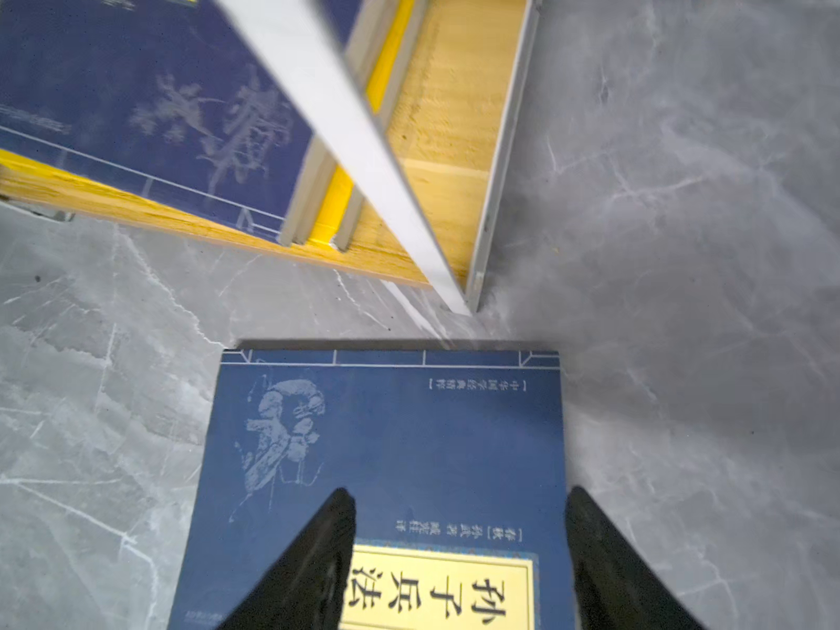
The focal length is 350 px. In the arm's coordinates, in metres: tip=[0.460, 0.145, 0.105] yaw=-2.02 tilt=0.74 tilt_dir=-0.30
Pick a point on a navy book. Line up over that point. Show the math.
Navy book: at (434, 431)
Going straight down, the gripper lands at: (473, 463)
Gap right in the image ≈ -0.019 m
Gap up in the image ≈ 0.013 m
Image right, in the arm's axes = (cos(yaw), sin(yaw)) = (cos(-2.02), sin(-2.02)) = (-0.434, -0.901)
Image up, in the arm's axes = (-sin(yaw), cos(yaw)) = (0.901, -0.434)
Move = gap right * image right + gap up * image up = -0.019 * (-0.434, -0.901) + 0.013 * (0.901, -0.434) = (0.020, 0.011) m
Target = tip + move = (0.460, 0.145) + (0.020, 0.011) = (0.480, 0.156) m
Distance to move = sqrt(0.020^2 + 0.011^2) = 0.023 m
Lined up to begin with (within 0.02 m)? 0.023 >= 0.02, so no
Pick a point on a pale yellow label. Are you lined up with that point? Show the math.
Pale yellow label: at (413, 589)
Going straight down, the gripper lands at: (473, 463)
Gap right in the image ≈ -0.027 m
Gap up in the image ≈ -0.047 m
Image right, in the arm's axes = (cos(yaw), sin(yaw)) = (cos(-2.02), sin(-2.02)) = (-0.434, -0.901)
Image up, in the arm's axes = (-sin(yaw), cos(yaw)) = (0.901, -0.434)
Move = gap right * image right + gap up * image up = -0.027 * (-0.434, -0.901) + (-0.047) * (0.901, -0.434) = (-0.031, 0.045) m
Target = tip + move = (0.460, 0.145) + (-0.031, 0.045) = (0.429, 0.190) m
Distance to move = sqrt((-0.031)^2 + 0.045^2) = 0.055 m
Lined up (within 0.02 m)? 0.055 >= 0.02, so no
